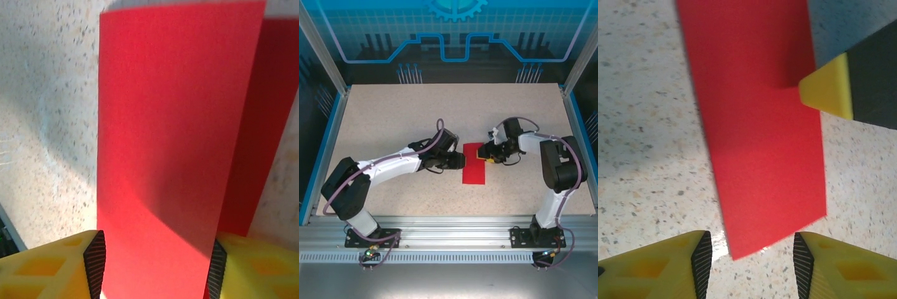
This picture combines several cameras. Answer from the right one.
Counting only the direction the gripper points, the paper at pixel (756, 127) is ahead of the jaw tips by 0.110 metres.
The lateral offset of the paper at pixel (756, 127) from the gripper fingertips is 0.002 metres to the right.
